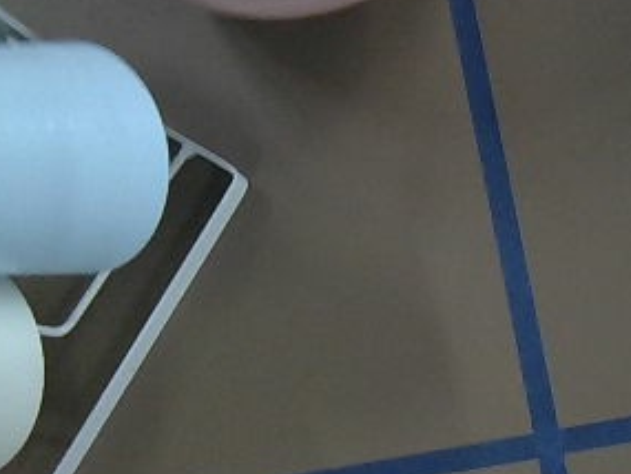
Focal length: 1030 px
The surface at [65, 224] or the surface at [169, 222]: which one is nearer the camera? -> the surface at [65, 224]
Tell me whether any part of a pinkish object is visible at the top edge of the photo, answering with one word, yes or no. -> Yes
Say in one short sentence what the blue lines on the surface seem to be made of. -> The blue lines seem to be made of adhesive tape.
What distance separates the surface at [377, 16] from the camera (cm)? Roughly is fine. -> 41 centimeters
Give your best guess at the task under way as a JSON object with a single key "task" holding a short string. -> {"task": "placing cups on a rack"}
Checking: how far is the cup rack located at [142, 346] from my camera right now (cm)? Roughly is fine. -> 40 centimeters
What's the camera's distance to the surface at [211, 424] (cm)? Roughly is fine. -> 40 centimeters
